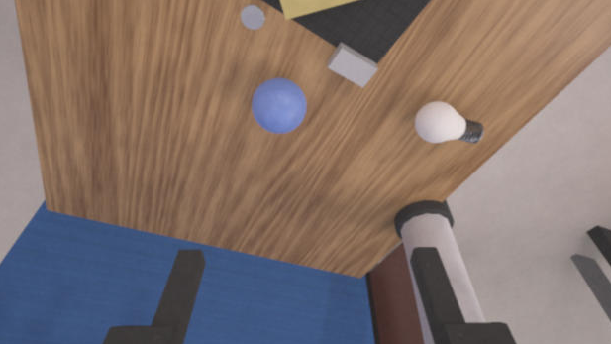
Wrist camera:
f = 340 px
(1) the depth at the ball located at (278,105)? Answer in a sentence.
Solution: Its depth is about 34.4cm.
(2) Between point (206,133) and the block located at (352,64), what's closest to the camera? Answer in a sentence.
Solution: The block located at (352,64) is closer.
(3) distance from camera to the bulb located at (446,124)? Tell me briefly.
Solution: Close to 37.4cm.
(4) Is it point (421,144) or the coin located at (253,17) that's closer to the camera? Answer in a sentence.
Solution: The coin located at (253,17) is nearer.
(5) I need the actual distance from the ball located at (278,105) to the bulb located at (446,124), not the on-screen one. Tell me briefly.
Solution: About 18.3cm, straight-line.
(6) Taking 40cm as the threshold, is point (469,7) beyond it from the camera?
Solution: No
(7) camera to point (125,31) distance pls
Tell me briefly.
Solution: Roughly 34.5cm.
